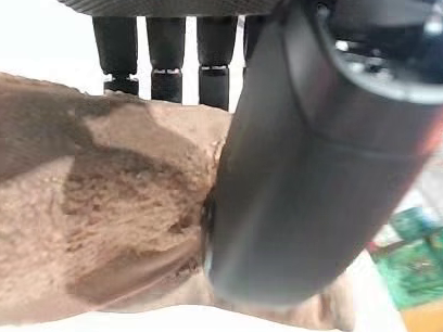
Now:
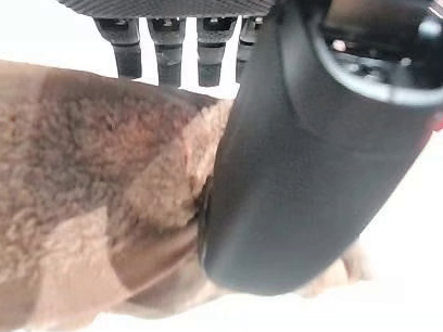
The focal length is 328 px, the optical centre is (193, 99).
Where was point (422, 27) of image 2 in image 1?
on the gripper
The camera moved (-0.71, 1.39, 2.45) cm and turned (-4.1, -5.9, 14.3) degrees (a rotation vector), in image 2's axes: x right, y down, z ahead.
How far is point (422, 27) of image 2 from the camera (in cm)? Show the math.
In image 1: it moves with the camera, so can't triangulate
Depth ≈ 6.2 cm
